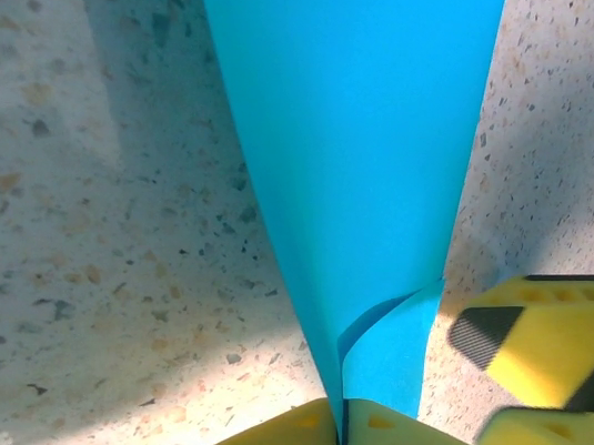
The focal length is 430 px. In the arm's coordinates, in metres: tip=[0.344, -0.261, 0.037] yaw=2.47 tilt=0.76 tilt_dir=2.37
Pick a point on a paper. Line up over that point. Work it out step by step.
Paper: pixel (361, 163)
Spot straight below the gripper: (272, 358)
Error right in the picture: about 0.026 m
Error up in the picture: about 0.046 m
Picture right, in the arm's axes = (cos(yaw), sin(yaw)) = (cos(2.47), sin(2.47)) = (-0.783, 0.622)
Picture up, in the arm's axes = (-sin(yaw), cos(yaw)) = (-0.622, -0.783)
Move = error right * picture right + error up * picture up = 0.026 * (-0.783, 0.622) + 0.046 * (-0.622, -0.783) = (-0.049, -0.020) m
Goal = tip + move = (0.344, -0.261) + (-0.049, -0.020) = (0.295, -0.281) m
Length of the move = sqrt((-0.049)^2 + (-0.020)^2) = 0.053 m
Lined up already (within 0.02 m)? 0.053 >= 0.02, so no
